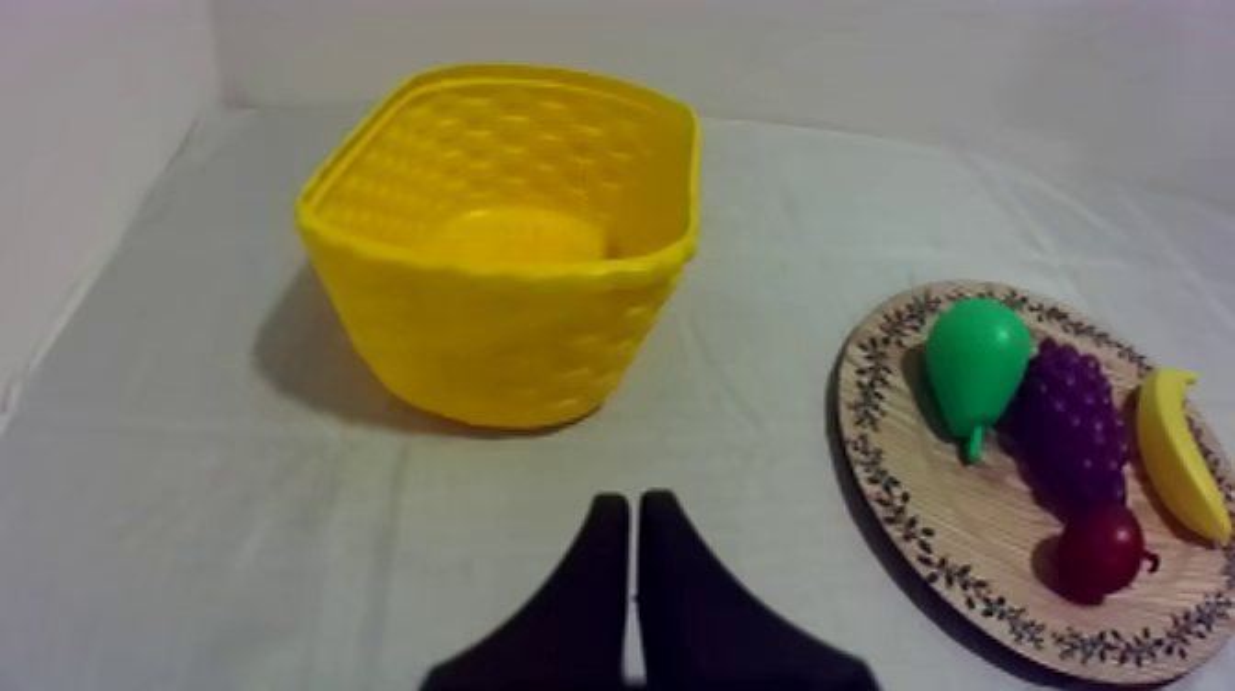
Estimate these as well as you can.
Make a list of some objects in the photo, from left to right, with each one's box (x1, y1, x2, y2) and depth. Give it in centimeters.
yellow plastic basket: [296, 64, 698, 428]; 31.0 cm
round patterned plate: [838, 281, 1235, 684]; 33.5 cm
green toy pear: [924, 300, 1033, 463]; 37.1 cm
purple toy grape bunch: [1005, 338, 1132, 513]; 35.1 cm
red toy cherry: [1057, 504, 1158, 603]; 28.8 cm
yellow toy banana: [1136, 369, 1231, 542]; 34.4 cm

